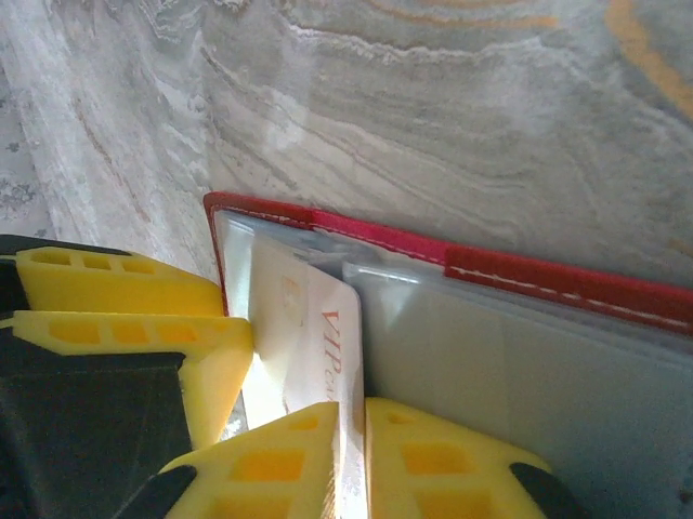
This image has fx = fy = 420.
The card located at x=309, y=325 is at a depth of 4 in.
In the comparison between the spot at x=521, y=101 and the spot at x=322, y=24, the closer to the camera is the spot at x=521, y=101.
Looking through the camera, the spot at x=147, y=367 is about 4 in away.
